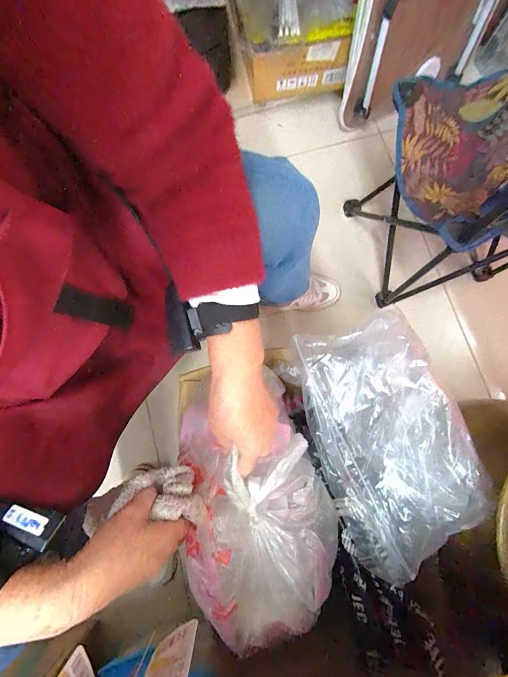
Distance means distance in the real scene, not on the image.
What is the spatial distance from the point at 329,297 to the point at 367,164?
0.448m

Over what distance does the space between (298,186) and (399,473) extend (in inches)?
14.35

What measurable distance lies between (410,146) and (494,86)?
0.194 metres

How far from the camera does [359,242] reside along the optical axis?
0.829m

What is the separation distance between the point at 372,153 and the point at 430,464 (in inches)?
33.35

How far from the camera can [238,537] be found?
33.1 centimetres

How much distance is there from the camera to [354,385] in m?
0.435

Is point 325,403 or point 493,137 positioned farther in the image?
point 493,137

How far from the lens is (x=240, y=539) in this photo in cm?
33.1

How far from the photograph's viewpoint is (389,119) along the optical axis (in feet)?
2.621

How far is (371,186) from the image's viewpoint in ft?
2.986

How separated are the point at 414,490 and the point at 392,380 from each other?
0.136 metres

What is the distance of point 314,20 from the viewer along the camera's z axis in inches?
33.39

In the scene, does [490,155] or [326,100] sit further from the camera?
[326,100]

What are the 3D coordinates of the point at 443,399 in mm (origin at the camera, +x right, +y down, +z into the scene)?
(257, 83, 417)

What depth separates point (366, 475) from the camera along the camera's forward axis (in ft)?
1.299

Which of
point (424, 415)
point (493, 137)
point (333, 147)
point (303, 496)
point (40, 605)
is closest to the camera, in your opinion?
point (40, 605)

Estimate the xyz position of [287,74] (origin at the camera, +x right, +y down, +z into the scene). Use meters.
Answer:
(0.087, -0.678, 0.787)

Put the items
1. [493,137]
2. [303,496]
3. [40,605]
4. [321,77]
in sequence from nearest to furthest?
[40,605] < [303,496] < [493,137] < [321,77]

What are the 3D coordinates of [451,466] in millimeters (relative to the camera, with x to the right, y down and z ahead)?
(250, 161, 388)

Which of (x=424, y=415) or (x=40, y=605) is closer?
(x=40, y=605)

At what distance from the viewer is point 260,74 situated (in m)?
0.796

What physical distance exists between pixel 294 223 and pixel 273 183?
0.053 metres
